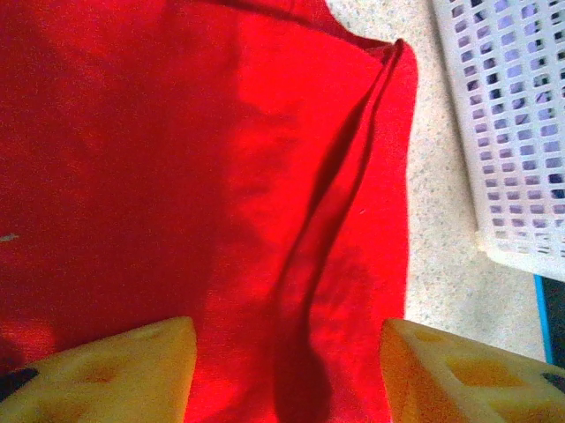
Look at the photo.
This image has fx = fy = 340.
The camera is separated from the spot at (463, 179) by 28 cm.
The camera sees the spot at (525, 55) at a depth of 22 cm.
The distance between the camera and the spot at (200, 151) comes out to 11 cm.
